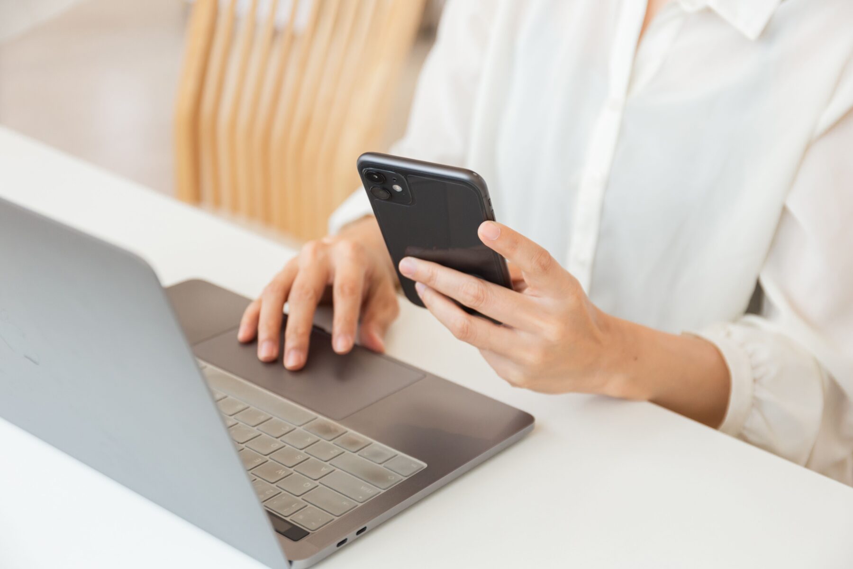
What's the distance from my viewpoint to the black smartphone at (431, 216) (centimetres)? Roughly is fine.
Roughly 83 centimetres.
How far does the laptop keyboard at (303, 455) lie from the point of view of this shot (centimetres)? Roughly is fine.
80 centimetres from the camera.
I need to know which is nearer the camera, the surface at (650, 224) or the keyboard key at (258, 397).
That would be the keyboard key at (258, 397).
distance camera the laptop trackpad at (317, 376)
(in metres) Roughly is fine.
Estimated at 0.89 metres.
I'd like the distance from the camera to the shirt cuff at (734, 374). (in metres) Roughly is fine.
It's about 0.97 metres away.
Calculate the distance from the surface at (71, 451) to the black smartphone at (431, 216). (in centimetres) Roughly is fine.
Estimated: 26 centimetres.
